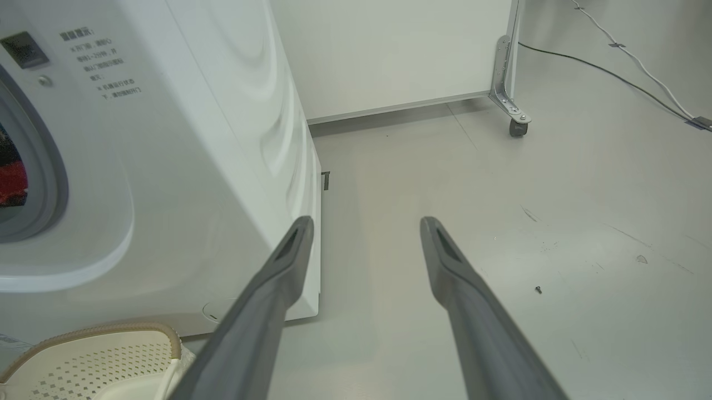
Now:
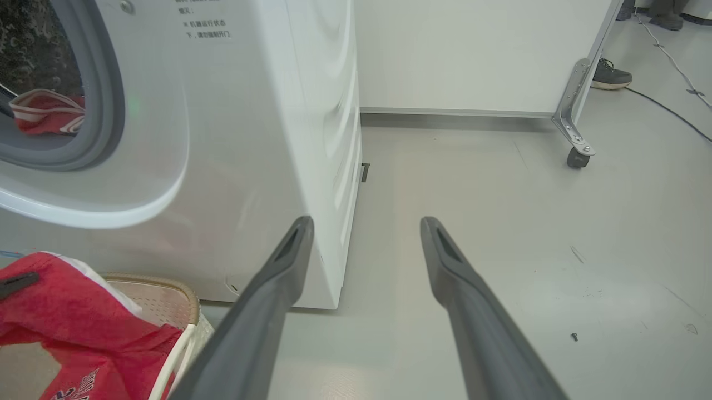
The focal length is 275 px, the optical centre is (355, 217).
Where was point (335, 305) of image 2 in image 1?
[315, 312]
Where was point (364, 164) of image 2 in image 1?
[324, 173]
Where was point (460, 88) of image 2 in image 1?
[397, 84]
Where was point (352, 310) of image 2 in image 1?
[334, 313]
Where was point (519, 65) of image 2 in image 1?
[446, 53]
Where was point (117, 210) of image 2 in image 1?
[80, 267]
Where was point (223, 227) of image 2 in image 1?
[185, 261]
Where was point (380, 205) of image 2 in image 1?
[345, 208]
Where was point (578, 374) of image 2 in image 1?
[548, 324]
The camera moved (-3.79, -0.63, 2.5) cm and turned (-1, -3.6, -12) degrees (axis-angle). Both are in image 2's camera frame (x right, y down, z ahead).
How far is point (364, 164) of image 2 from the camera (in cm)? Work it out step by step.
In image 1: (324, 173)
Lens distortion: small
With the camera's turn undone = (324, 173) rotated by (1, 3.6, 12) degrees = (351, 165)
Parallax in x = 351 − 364 = -13 px
Pixels from centre = 351 − 355 = -4 px
Depth = (focal length × move right − pixels from centre × move ahead) ÷ parallax = (275 × (-3.79) − (-4) × 2.5) ÷ (-13) = (-1042.25 − (-10)) ÷ (-13) = -1032.25 ÷ (-13) = 79.4 cm
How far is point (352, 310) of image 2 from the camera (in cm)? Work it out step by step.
In image 1: (334, 313)
Lens distortion: small
With the camera's turn undone = (334, 313) rotated by (1, 3.6, 12) degrees = (332, 303)
Parallax in x = 332 − 352 = -20 px
Pixels from centre = 332 − 355 = -23 px
Depth = (focal length × move right − pixels from centre × move ahead) ÷ parallax = (275 × (-3.79) − (-23) × 2.5) ÷ (-20) = (-1042.25 − (-57.5)) ÷ (-20) = -984.75 ÷ (-20) = 49.2 cm
